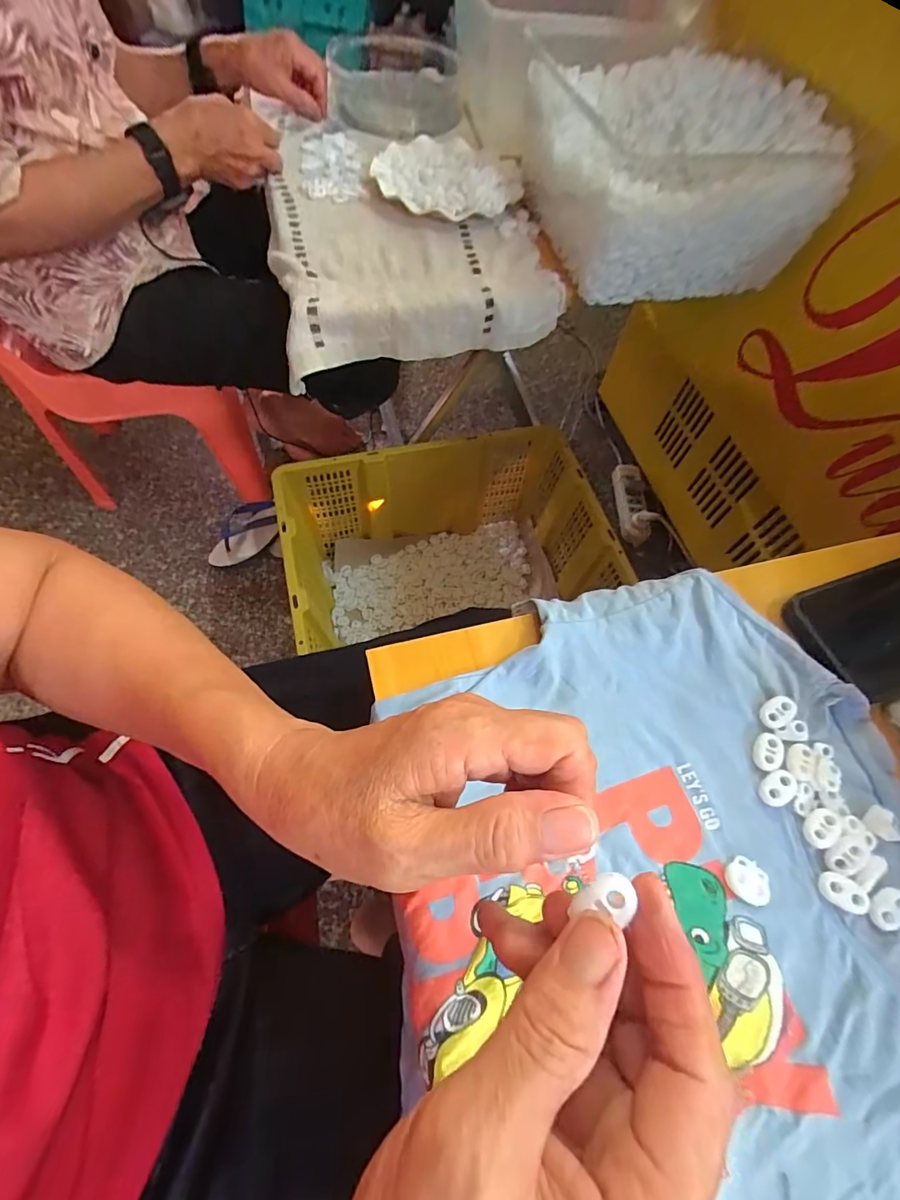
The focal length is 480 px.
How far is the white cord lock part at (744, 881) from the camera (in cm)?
25.3
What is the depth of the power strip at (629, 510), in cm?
103.0
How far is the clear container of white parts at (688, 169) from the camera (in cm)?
58.3
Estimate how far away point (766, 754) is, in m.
0.282
